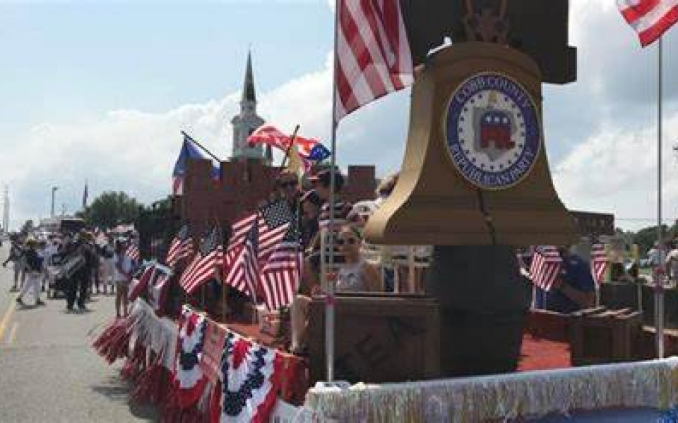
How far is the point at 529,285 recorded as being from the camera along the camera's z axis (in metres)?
4.70

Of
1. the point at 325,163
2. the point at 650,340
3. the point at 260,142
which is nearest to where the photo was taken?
the point at 650,340

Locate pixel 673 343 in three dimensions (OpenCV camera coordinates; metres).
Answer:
(2.06, 0.81, 5.01)

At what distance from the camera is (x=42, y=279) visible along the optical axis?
23.8m

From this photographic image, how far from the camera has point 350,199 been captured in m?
10.4

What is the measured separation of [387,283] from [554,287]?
61.6 inches

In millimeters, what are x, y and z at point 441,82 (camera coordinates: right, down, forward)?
(533, -676, 4246)

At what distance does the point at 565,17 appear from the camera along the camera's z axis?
4848mm

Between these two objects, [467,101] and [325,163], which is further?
[325,163]

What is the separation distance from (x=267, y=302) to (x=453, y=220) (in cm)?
167

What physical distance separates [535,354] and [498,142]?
1802mm

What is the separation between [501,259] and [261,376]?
1.42 m

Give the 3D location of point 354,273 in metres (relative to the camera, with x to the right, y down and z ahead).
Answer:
(0.11, 0.43, 5.55)

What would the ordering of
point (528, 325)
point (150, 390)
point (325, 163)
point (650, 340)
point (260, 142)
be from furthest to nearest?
1. point (260, 142)
2. point (325, 163)
3. point (150, 390)
4. point (528, 325)
5. point (650, 340)

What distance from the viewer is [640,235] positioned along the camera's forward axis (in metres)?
75.6

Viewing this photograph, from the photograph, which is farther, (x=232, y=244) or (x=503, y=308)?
(x=232, y=244)

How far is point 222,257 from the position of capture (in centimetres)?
721

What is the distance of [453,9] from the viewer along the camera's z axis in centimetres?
444

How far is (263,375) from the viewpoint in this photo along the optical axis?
170 inches

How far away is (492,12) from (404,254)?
2.63 m

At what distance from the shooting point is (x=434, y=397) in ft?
12.0

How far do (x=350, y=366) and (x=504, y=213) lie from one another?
3.83 feet
